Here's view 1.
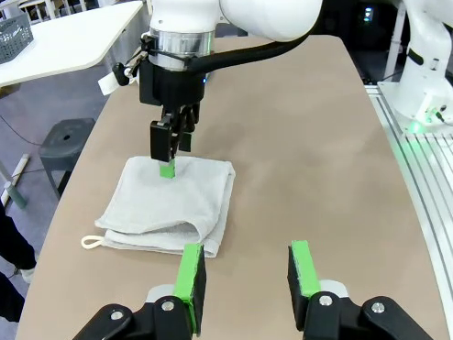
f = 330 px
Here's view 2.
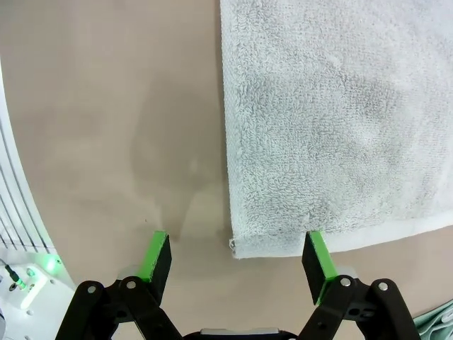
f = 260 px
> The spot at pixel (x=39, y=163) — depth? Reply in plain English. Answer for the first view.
Looks like 197.5cm.
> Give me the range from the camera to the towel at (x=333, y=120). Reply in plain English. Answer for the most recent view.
12.6cm from the camera.
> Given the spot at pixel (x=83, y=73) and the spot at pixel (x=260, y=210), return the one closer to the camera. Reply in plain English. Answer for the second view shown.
The spot at pixel (x=83, y=73) sits closer.
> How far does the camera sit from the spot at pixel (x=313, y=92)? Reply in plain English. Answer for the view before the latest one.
Its depth is about 69.4cm.
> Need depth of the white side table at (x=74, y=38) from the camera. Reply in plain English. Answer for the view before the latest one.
Estimated at 111.1cm.
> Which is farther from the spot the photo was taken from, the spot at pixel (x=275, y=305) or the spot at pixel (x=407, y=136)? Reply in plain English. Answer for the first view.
That would be the spot at pixel (x=407, y=136).
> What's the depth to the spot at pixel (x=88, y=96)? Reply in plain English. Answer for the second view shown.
11.6cm from the camera.
